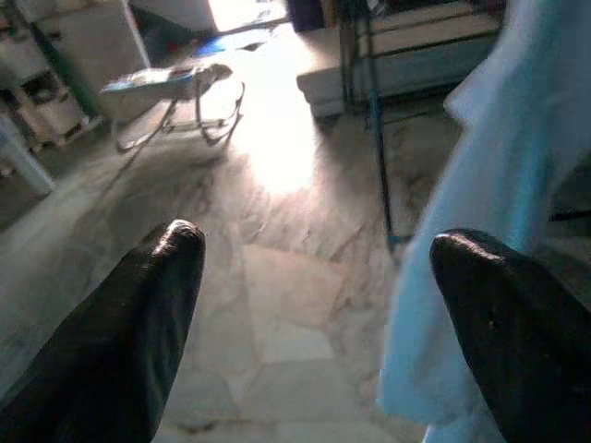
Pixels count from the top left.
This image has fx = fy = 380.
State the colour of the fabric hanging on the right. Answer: Light blue.
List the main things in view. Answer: Two dark gripper fingers, hanging fabric, stone-like floor, thin metal frame, low seat-like object with curved legs.
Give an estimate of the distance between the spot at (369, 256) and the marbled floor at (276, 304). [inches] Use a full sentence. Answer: The distance of the spot at (369, 256) from the marbled floor at (276, 304) is about 10.5 inches.
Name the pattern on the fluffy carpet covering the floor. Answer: There's no carpet; the floor is hard, stone-like paving.
